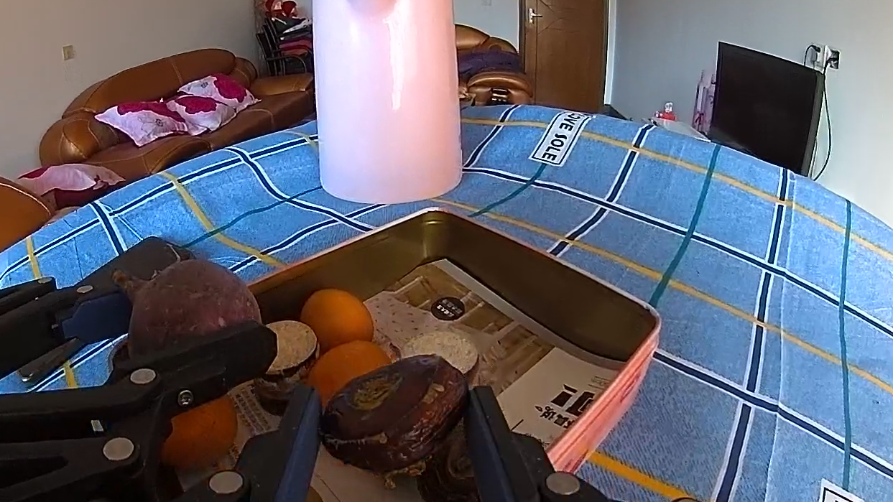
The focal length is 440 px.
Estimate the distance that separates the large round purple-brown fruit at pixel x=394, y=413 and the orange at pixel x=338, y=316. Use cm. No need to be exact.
Around 10 cm.

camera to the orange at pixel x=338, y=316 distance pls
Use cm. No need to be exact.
Around 20 cm.

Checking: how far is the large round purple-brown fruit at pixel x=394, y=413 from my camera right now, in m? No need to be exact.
Around 0.11 m.

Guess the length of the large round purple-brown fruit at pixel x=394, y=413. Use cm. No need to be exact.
Around 4 cm.

